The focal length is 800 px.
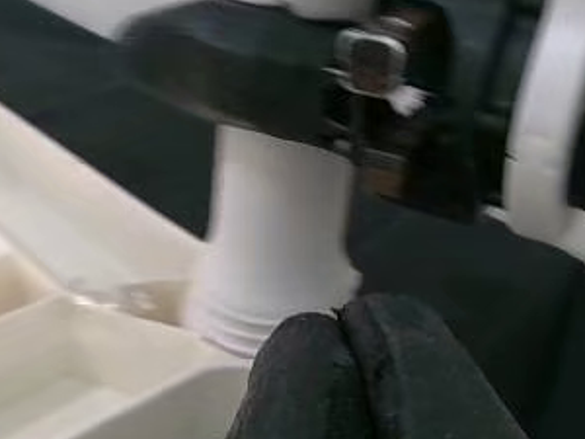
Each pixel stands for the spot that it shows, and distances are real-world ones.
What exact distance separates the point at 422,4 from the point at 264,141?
0.05 m

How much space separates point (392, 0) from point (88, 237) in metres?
0.20

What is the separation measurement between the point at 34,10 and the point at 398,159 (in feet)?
1.57

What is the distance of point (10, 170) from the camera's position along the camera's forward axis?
14.88 inches

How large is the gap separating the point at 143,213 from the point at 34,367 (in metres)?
0.09

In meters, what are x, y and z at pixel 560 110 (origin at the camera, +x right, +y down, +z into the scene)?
(0.052, -0.021, 0.155)

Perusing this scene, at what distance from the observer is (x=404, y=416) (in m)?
0.07

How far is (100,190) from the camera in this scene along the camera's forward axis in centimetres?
33.1

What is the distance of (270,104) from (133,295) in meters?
0.11

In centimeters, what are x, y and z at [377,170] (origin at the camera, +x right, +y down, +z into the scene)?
(1.9, -1.1, 18.0)

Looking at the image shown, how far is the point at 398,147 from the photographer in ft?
0.57

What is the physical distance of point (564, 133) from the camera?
15.6 cm

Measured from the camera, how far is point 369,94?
0.551 ft

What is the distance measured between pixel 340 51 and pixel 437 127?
0.03m

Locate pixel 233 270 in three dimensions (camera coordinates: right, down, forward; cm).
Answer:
(-1.7, 1.5, 23.2)

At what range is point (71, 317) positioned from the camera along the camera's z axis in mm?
249

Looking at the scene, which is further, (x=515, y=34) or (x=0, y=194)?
(x=0, y=194)

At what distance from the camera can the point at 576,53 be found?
154 millimetres

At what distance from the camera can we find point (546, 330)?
0.37 metres
